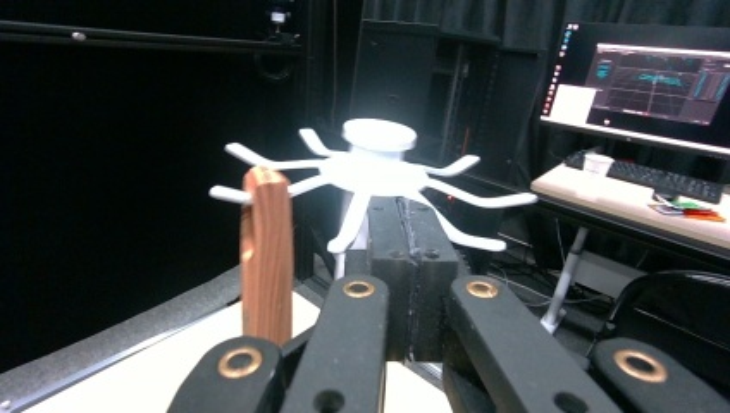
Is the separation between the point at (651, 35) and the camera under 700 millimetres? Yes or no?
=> no
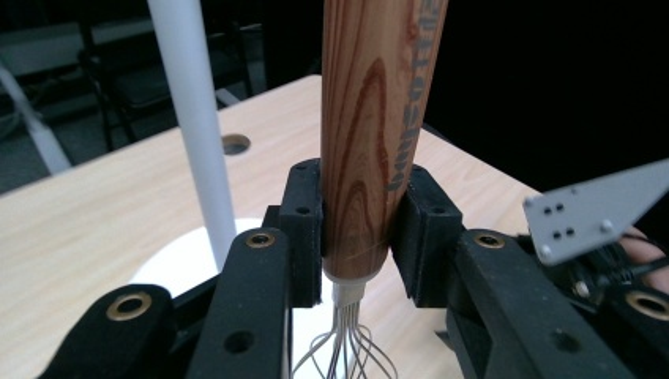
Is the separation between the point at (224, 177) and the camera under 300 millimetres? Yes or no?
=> yes
